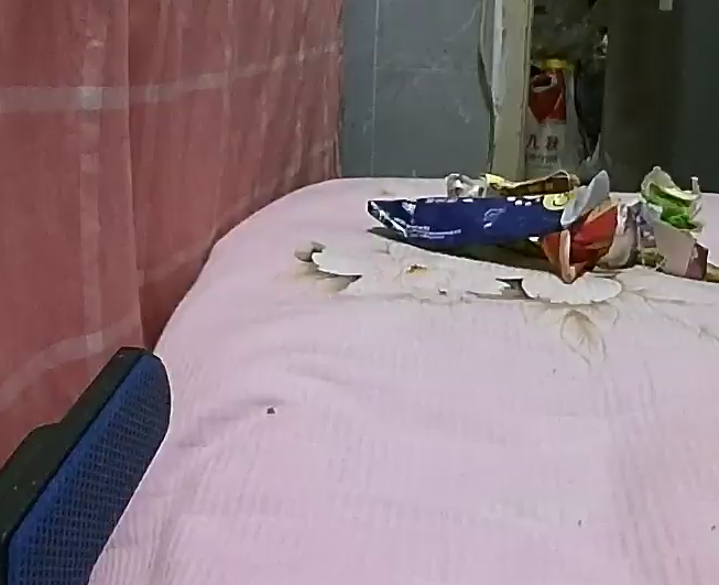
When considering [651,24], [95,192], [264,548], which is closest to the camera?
[264,548]

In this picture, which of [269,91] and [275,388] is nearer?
[275,388]

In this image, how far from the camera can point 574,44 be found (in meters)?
1.724

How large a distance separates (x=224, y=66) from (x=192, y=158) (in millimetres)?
75

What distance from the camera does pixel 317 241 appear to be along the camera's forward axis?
0.408m

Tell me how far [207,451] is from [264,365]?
0.054 metres

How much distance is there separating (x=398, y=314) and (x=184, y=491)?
13.6 centimetres

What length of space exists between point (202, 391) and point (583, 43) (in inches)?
69.03

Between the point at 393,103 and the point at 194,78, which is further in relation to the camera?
the point at 393,103

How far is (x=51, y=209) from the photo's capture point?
9.94 inches

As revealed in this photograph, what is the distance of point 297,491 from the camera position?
0.220 m

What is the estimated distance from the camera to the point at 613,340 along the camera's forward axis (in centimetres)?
28.2

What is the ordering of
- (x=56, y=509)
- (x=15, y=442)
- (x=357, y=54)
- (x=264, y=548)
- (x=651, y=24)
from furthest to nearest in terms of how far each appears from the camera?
(x=651, y=24), (x=357, y=54), (x=15, y=442), (x=264, y=548), (x=56, y=509)

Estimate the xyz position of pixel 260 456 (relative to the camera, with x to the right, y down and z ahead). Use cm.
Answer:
(-3.6, 5.9, 23.5)

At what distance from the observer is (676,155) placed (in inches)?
46.93

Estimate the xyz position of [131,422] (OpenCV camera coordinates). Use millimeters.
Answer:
(-37, 22, 106)

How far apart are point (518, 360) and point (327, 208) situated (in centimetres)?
23.5

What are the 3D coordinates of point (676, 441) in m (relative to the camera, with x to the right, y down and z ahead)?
(0.112, 0.058, 0.223)

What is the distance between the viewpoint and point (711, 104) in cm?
113.9

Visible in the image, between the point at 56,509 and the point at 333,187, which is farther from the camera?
the point at 333,187

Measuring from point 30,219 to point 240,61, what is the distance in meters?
0.266

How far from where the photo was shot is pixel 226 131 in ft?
1.502

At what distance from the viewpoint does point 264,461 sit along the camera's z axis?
234mm
